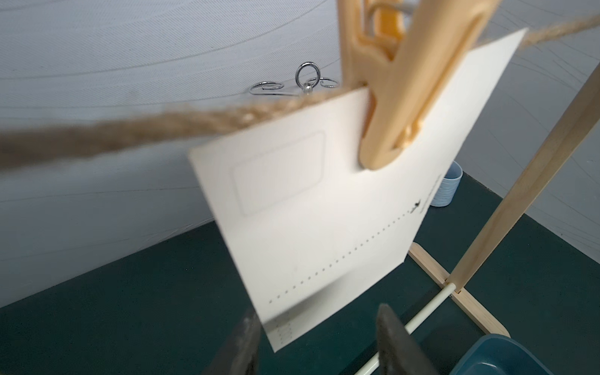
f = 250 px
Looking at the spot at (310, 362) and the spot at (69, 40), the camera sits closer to the spot at (69, 40).
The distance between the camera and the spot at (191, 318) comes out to 0.438 m.
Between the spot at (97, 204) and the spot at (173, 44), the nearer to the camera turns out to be the spot at (173, 44).
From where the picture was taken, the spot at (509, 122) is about 0.626 m away.
